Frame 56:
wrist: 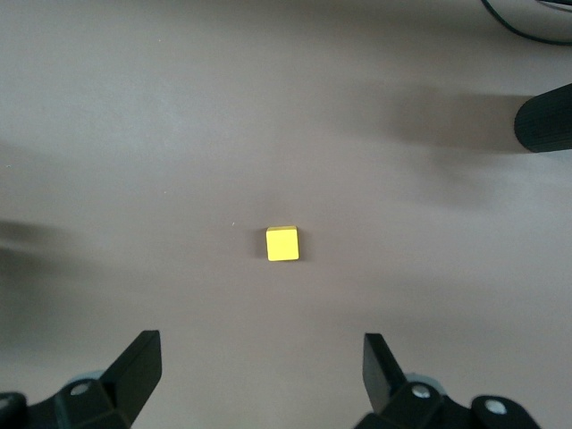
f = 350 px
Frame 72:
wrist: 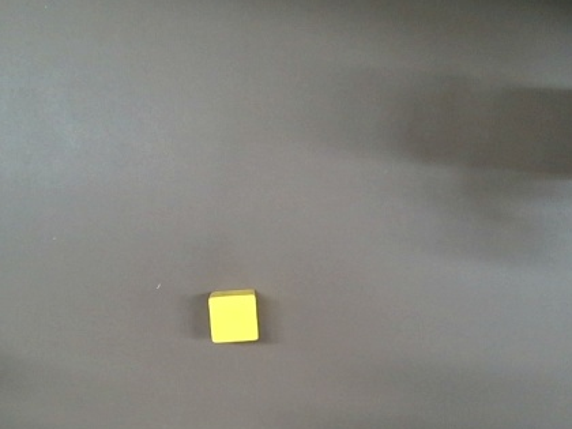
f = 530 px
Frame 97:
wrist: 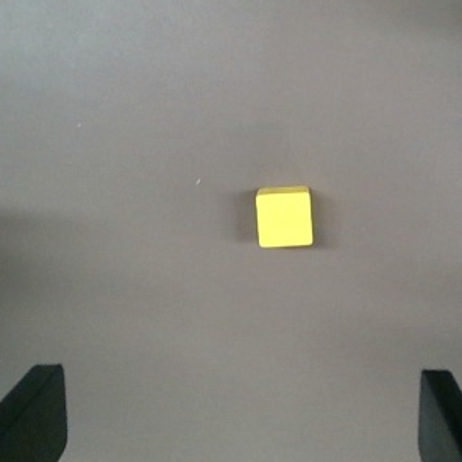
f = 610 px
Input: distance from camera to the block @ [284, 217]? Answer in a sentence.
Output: That's 56 centimeters.
